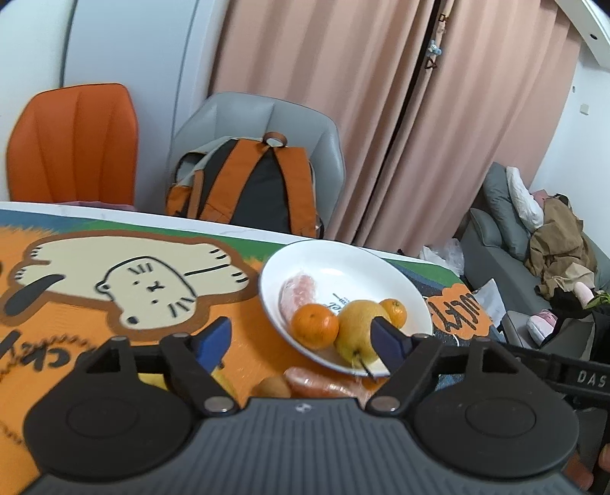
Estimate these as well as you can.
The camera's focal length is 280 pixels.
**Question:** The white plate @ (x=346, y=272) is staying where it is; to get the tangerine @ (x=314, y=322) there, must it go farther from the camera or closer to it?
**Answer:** farther

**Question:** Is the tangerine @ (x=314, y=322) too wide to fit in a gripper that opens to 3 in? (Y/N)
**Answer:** N

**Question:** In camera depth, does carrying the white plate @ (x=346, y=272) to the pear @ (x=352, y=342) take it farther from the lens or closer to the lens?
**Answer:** closer

